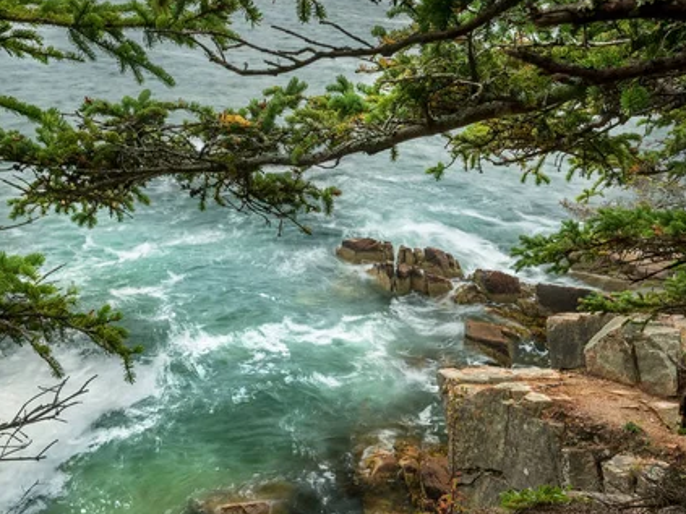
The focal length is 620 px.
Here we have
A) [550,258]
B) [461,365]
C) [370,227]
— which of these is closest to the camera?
[550,258]

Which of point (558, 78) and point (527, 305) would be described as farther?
point (527, 305)

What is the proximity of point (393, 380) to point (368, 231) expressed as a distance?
23.5 ft

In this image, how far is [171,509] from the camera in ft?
33.0

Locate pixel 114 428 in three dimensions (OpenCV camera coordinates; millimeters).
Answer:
(-4285, 3229, 11813)

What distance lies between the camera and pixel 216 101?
2595cm

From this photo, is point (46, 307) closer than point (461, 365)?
Yes

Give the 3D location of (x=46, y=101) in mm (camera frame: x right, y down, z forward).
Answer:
(-11560, -6067, 24796)

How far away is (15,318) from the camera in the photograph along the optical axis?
4.65 metres

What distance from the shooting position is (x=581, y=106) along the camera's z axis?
14.2 ft

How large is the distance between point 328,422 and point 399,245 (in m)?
7.82

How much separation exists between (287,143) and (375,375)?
399 inches

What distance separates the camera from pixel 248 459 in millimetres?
11254

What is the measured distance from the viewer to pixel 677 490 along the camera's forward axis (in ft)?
18.6

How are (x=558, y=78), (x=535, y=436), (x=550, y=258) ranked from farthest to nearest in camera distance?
(x=535, y=436) → (x=550, y=258) → (x=558, y=78)

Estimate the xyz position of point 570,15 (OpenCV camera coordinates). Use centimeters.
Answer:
(76, -81, 208)

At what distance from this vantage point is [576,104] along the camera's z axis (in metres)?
4.44

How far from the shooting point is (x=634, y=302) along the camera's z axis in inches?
176

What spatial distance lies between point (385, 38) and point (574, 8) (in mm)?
2084

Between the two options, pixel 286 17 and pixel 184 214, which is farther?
pixel 286 17

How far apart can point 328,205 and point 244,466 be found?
685cm

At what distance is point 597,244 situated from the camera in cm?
399

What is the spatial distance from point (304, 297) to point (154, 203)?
7556 mm
